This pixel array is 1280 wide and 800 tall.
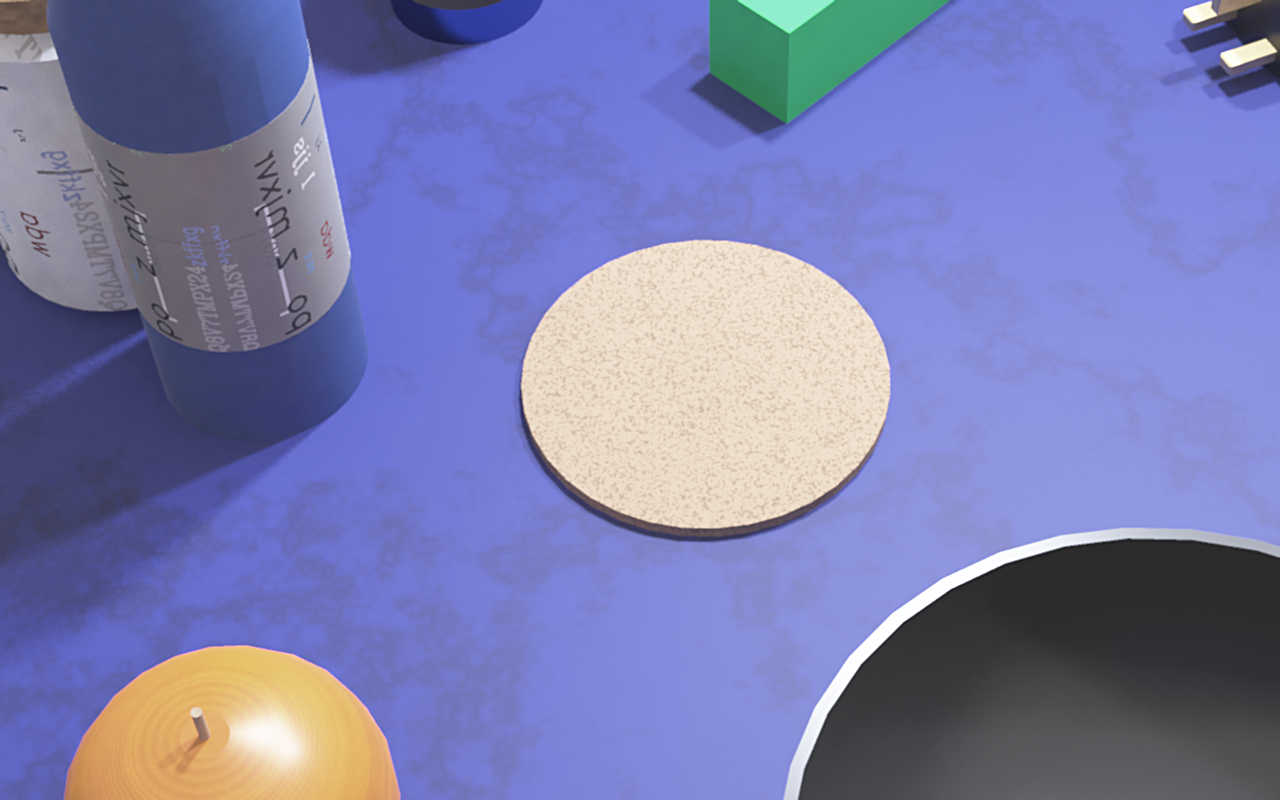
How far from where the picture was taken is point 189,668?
0.504 meters

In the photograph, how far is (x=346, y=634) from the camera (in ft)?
1.921

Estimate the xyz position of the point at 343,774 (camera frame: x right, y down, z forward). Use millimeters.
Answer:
(-66, 83, 493)

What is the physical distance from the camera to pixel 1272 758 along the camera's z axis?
538mm

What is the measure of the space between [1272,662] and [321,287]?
26.2 cm

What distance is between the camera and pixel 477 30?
2.361 ft

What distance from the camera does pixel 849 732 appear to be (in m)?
0.513

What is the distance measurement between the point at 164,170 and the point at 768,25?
0.694 feet

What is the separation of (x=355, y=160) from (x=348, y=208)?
0.067 ft

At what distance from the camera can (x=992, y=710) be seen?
53.9 centimetres

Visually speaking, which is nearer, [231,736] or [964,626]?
[231,736]

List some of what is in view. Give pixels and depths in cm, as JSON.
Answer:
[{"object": "coaster", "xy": [706, 388], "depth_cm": 62.7}]

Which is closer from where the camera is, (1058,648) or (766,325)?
(1058,648)

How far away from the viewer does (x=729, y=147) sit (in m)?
0.691

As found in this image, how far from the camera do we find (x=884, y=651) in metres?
0.514

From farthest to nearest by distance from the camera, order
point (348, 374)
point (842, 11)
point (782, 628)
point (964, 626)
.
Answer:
point (842, 11)
point (348, 374)
point (782, 628)
point (964, 626)

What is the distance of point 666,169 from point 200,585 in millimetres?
197

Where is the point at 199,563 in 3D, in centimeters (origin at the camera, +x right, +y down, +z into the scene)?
(-11.9, 4.4, 60.1)
